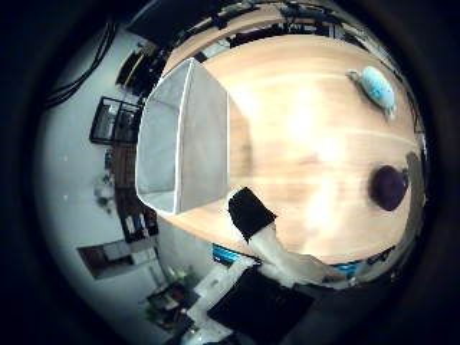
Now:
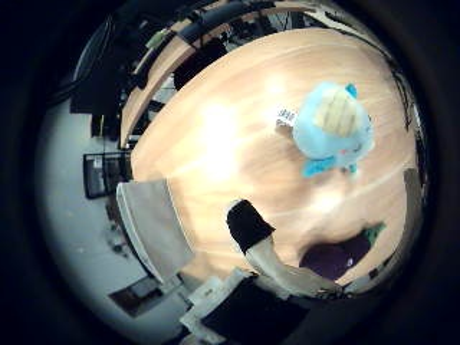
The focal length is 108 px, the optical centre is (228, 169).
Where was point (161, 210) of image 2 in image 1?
[218, 109]
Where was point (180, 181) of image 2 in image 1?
[250, 92]
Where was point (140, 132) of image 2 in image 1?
hidden
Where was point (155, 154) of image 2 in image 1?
[216, 75]
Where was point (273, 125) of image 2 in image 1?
[344, 76]
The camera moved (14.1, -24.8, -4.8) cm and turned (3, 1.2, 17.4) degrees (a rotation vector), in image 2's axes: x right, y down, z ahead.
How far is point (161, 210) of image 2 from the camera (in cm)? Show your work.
Match in image 1: (218, 109)
Lens distortion: too large to triangulate
Depth by eye ≈ 29.7 cm
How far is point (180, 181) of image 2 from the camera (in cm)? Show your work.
Match in image 1: (250, 92)
Lens distortion: too large to triangulate
Depth by eye ≈ 31.9 cm
